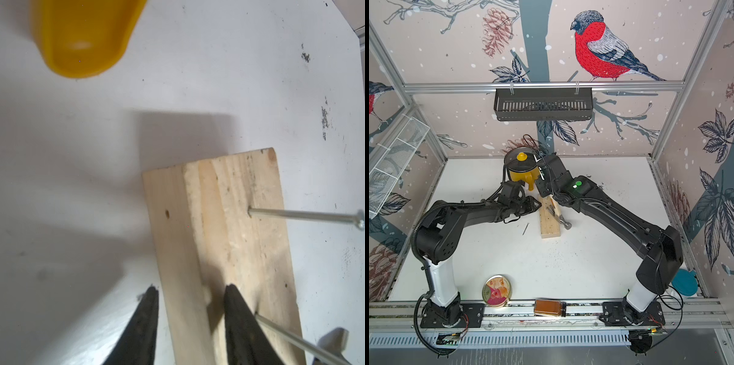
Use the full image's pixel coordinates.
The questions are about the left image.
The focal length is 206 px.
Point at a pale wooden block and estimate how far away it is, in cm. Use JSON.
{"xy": [227, 221], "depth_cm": 10.1}
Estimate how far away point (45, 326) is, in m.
0.085
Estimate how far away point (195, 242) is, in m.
0.088
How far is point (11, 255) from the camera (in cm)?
8.0
